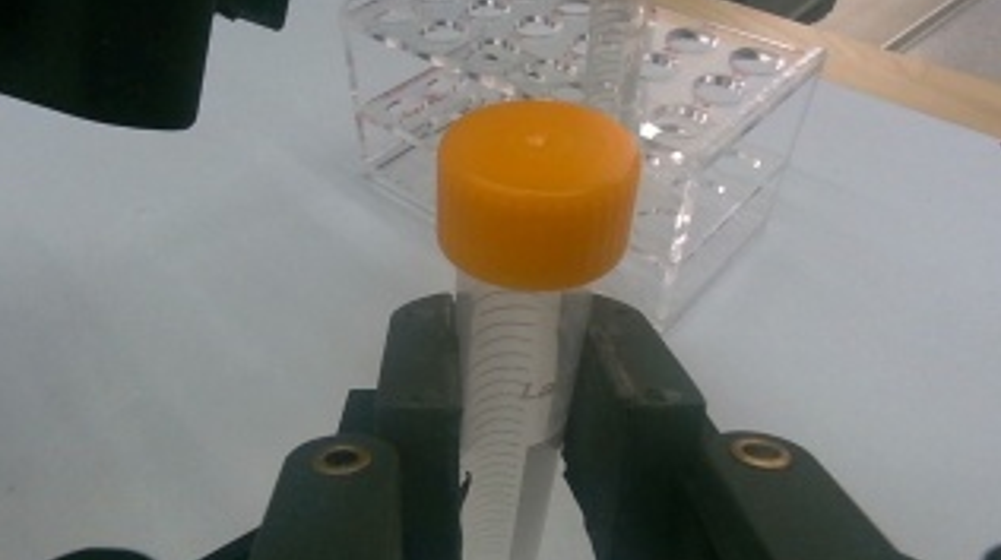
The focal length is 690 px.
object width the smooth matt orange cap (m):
0.02
